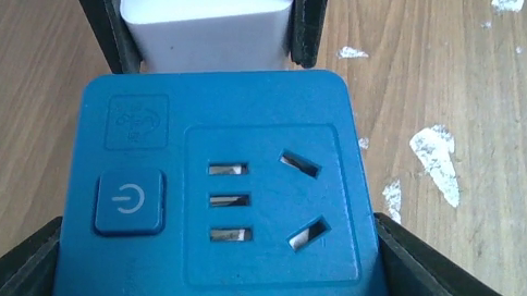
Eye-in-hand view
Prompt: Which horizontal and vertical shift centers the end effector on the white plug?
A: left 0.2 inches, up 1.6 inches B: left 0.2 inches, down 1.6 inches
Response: A

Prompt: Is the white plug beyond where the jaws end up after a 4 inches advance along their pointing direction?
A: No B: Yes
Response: A

